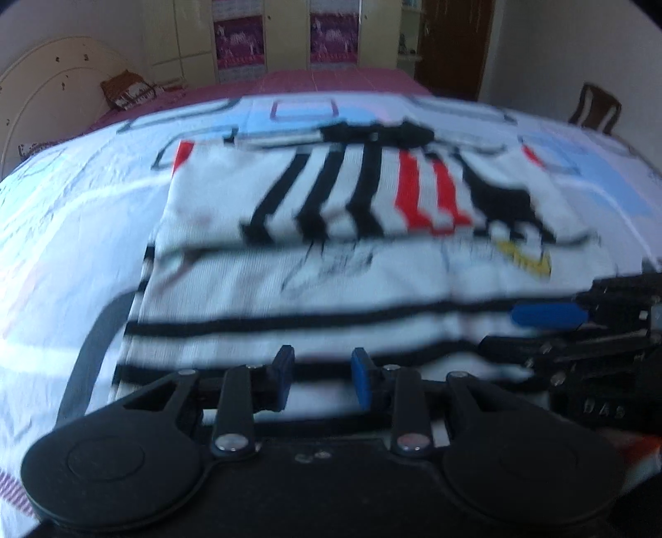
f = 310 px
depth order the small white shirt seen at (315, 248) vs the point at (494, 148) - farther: point at (494, 148)
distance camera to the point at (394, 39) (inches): 75
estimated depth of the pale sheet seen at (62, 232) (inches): 9
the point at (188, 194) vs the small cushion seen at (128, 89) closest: point at (188, 194)
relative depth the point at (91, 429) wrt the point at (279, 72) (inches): -60
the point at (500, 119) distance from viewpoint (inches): 19
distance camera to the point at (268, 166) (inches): 11
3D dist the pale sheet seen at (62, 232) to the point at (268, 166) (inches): 10
